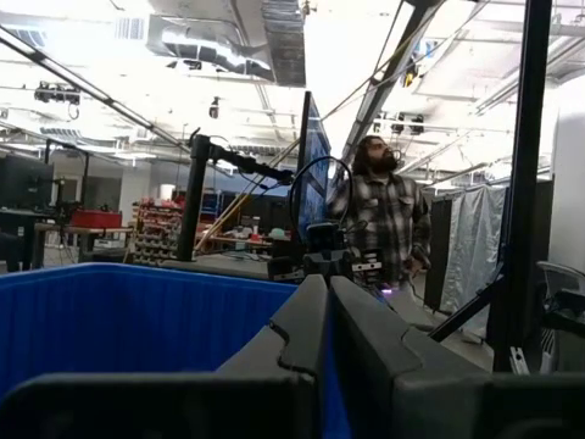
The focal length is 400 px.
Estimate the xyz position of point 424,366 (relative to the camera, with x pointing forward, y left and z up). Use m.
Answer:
(0.059, -0.020, -0.022)

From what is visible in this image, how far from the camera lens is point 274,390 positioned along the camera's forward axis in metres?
0.034

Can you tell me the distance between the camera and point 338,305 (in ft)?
0.291

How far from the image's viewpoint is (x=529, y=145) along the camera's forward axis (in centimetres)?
67.7

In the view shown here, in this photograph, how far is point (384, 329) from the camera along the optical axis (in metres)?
0.072

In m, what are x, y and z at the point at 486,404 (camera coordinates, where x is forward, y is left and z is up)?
(0.036, -0.018, -0.017)

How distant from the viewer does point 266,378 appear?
1.37 inches

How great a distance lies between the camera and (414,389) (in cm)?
5.2

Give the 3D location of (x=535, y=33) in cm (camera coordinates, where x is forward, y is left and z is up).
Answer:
(64.5, -40.0, 30.6)

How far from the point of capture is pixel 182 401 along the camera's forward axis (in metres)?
0.035

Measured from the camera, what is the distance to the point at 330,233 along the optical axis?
0.639m

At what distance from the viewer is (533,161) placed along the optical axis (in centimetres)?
68.0
